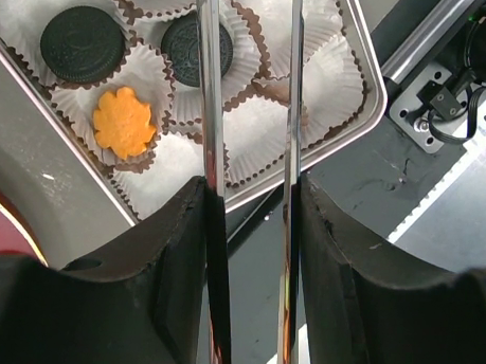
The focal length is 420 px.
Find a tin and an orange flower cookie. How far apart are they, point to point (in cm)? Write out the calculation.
Tin: pixel (372, 95), depth ≈ 28.2 cm
Orange flower cookie: pixel (124, 119), depth ≈ 25.8 cm
Gap across the image ≈ 16.2 cm
Depth gap = 28.2 - 25.8 = 2.4 cm
Straight-line distance = sqrt(gap across the image^2 + depth gap^2) = sqrt(16.2^2 + 2.4^2) = 16.4 cm
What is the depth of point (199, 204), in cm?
11.9
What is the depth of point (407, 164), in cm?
35.8
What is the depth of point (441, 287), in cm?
4.1
